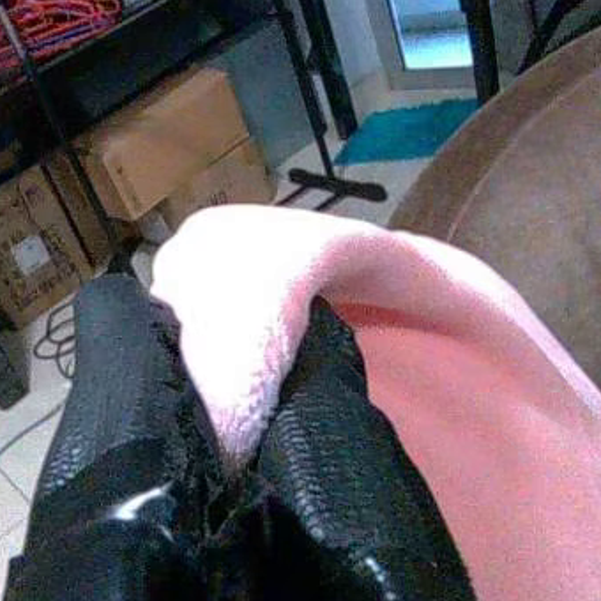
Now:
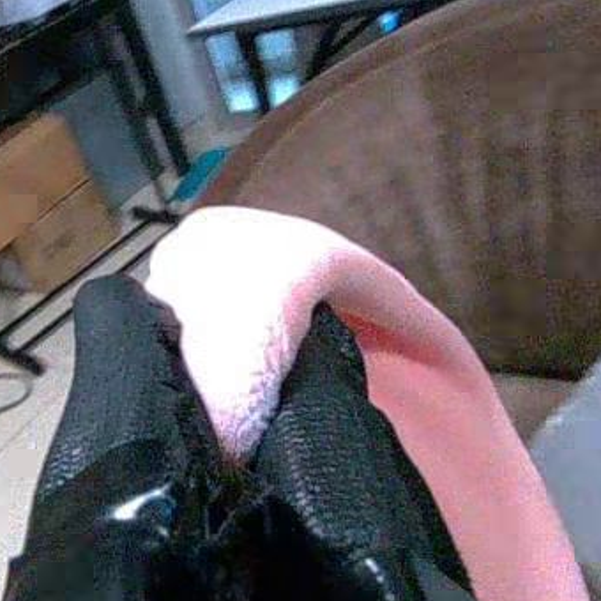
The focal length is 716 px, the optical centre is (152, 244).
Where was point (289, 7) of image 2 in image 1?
out of view
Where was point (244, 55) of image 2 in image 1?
[464, 6]
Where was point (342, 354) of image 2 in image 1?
on the gripper
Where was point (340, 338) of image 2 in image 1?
on the gripper
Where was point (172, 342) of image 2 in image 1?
on the gripper
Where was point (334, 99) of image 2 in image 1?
out of view
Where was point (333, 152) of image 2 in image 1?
out of view
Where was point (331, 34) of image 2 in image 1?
out of view
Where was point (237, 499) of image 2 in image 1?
on the gripper
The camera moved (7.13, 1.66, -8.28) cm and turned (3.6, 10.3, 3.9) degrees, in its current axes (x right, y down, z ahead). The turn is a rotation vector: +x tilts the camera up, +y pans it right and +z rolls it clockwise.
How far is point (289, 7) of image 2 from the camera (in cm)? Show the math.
Same point in image 1: out of view, so can't triangulate
Depth by eye ~ 97.2 cm
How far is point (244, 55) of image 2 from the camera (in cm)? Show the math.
Same point in image 1: (464, 6)
Lens distortion: small
With the camera's turn undone = (464, 6) rotated by (-3.6, -10.3, -3.9) degrees = (303, 52)
Shift in x = 303 - 244 = 59 px
Pixels from centre = 303 - 152 = 151 px
Depth = (focal length * move right - pixels from centre * move ahead) / shift = (716 * 7.13 - 151 * (-8.28)) / 59 = (5105.08 - (-1250.28)) / 59 = 6355.36 / 59 = 107.7 cm
